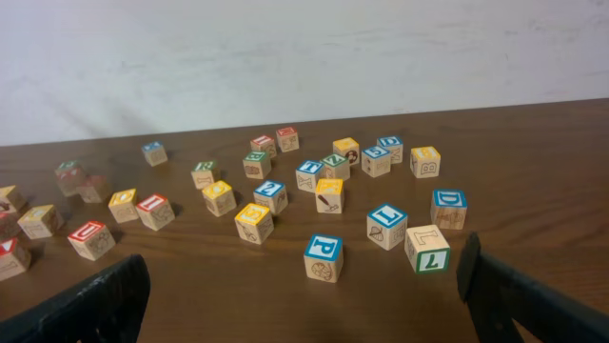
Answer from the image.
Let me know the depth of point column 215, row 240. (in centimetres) Around 35.9 centimetres
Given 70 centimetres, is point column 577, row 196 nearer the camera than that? Yes
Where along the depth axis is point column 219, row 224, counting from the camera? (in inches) Around 15.1 inches
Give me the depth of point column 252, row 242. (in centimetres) Around 34.9 centimetres
